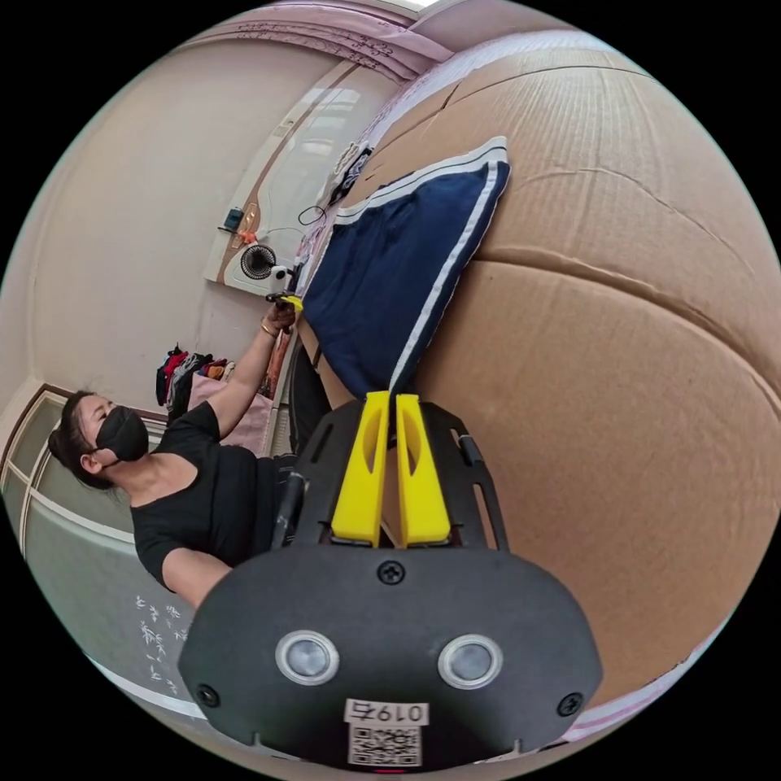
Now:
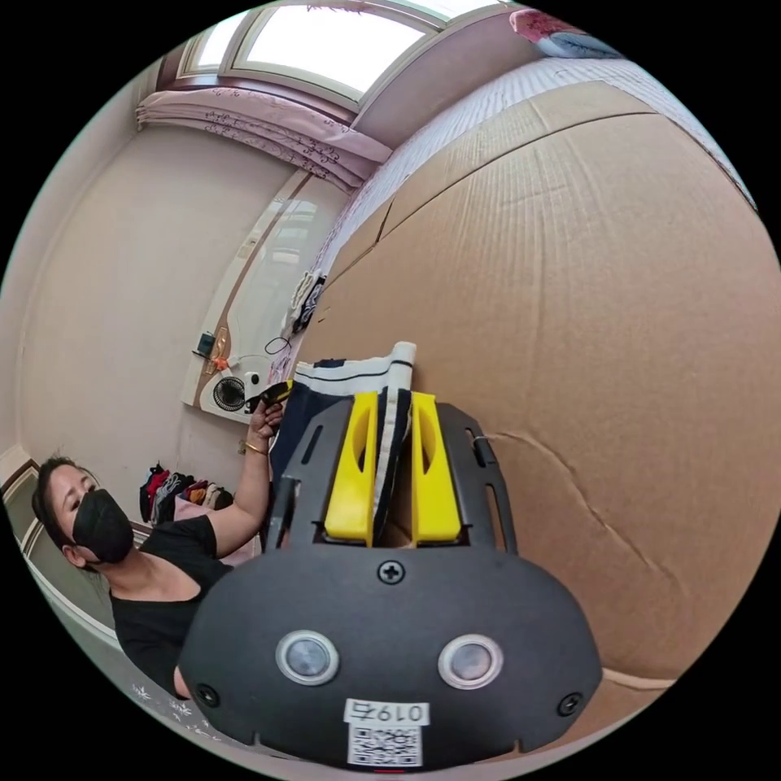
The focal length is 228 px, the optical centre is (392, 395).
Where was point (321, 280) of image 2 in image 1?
[368, 151]
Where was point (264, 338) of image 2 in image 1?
[297, 209]
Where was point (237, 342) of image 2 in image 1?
[267, 215]
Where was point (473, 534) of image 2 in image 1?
on the gripper
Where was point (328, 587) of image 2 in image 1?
on the gripper
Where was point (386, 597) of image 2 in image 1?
on the gripper
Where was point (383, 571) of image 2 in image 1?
on the gripper
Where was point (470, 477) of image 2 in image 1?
on the gripper
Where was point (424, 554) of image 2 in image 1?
on the gripper
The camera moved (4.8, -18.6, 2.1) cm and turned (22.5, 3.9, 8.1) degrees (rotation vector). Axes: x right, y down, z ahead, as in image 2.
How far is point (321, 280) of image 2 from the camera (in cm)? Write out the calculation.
Match in image 1: (368, 151)
Lens distortion: too large to triangulate
Depth ≈ 107.2 cm
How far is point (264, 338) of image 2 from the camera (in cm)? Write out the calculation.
Match in image 1: (297, 209)
Lens distortion: too large to triangulate
Depth ≈ 141.5 cm
